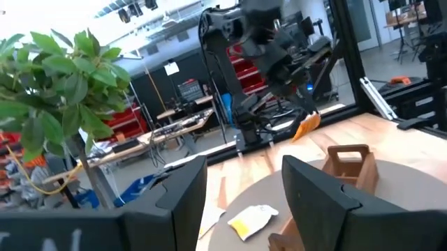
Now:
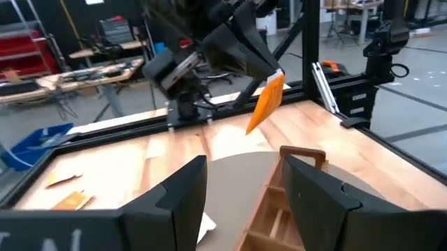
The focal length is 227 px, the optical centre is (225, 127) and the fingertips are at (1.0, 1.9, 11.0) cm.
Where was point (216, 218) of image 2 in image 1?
[277, 207]
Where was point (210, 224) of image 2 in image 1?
[272, 211]
